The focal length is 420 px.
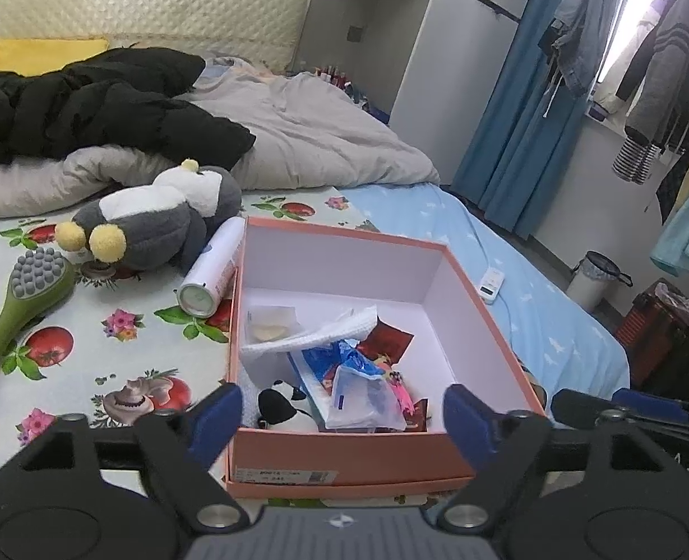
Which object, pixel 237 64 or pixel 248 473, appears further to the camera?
pixel 237 64

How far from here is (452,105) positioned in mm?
2271

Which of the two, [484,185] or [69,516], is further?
[484,185]

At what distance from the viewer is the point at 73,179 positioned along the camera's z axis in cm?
63.9

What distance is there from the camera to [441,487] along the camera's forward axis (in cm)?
39.2

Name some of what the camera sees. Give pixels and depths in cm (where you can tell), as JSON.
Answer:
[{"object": "salmon-pink cardboard box", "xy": [345, 461], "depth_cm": 33.9}, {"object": "blue plastic bag", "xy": [354, 362], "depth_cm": 41.0}, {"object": "white spray can", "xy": [213, 267], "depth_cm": 56.3}, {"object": "grey-and-white penguin plush", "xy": [160, 217], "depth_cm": 53.9}, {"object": "white cloth", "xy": [311, 334]}, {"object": "small black-and-white panda plush", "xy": [283, 407], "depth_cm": 36.6}]

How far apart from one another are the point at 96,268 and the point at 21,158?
14.39 inches

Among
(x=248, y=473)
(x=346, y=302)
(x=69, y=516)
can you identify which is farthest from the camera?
(x=346, y=302)

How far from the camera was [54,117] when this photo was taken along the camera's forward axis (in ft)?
2.123

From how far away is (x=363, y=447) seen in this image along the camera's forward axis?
330 millimetres

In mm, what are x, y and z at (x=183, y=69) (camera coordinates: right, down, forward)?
(-421, -556, 945)

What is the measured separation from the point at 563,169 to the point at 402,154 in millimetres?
1595

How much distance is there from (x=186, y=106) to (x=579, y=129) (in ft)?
7.426

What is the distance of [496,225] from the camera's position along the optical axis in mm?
2577

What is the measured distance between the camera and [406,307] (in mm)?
684

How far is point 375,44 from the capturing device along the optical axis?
2.108m

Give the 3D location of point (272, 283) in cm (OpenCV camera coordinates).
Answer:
(-10.9, 0.6, 63.1)

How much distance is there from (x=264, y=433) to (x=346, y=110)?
122.0 centimetres
